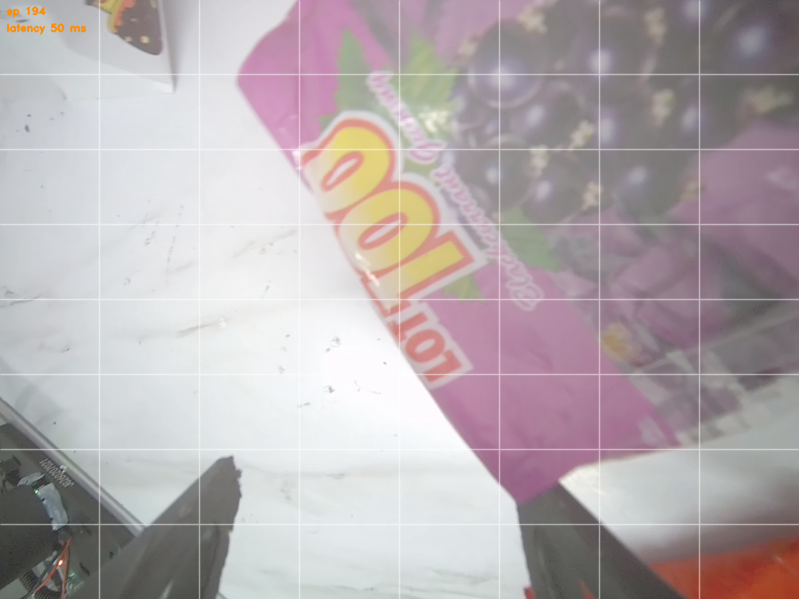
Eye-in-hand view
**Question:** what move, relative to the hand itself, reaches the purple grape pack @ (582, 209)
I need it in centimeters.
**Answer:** 4.5 centimeters right, then 6.9 centimeters up, then 0.8 centimeters forward

